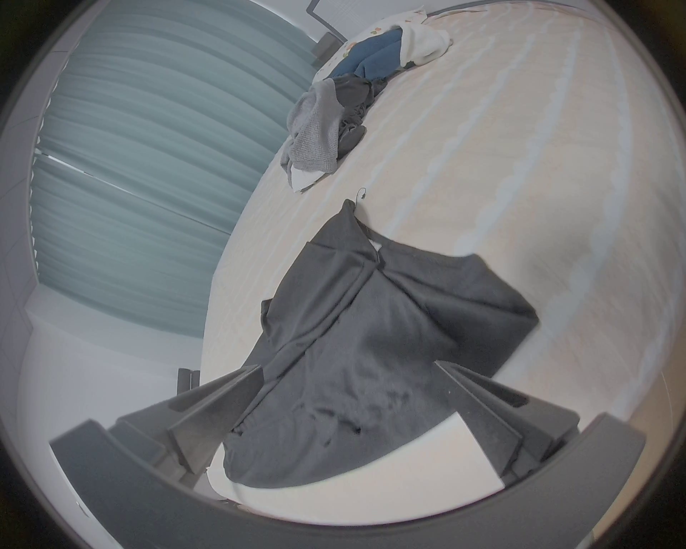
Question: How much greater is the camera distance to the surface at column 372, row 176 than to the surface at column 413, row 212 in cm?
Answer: Approximately 6.2 cm

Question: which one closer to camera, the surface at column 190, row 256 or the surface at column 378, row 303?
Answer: The surface at column 378, row 303

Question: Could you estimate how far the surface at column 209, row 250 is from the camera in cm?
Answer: Approximately 153.6 cm

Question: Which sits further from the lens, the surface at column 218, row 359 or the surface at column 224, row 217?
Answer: The surface at column 224, row 217

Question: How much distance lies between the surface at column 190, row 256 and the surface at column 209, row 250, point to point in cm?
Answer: Approximately 21.2 cm

